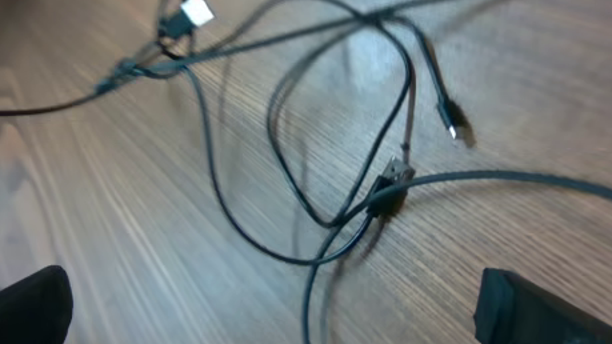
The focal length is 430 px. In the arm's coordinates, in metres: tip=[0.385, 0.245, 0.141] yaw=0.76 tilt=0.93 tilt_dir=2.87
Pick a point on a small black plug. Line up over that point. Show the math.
Small black plug: at (399, 172)
Where the gripper would land: (455, 284)
Error right in the picture ≈ -0.023 m
Error up in the picture ≈ 0.060 m
Picture right, in the arm's axes = (cos(yaw), sin(yaw)) = (cos(0.76), sin(0.76)) = (0.725, 0.689)
Picture up, in the arm's axes = (-sin(yaw), cos(yaw)) = (-0.689, 0.725)
Move = error right × picture right + error up × picture up = -0.023 × (0.725, 0.689) + 0.060 × (-0.689, 0.725) = (-0.058, 0.028) m
Goal = tip + move = (0.385, 0.245) + (-0.058, 0.028) = (0.327, 0.273) m
Length of the move = √((-0.058)² + 0.028²) = 0.064 m
Lined up before moving (within 0.02 m)? 0.064 ≥ 0.02, so no
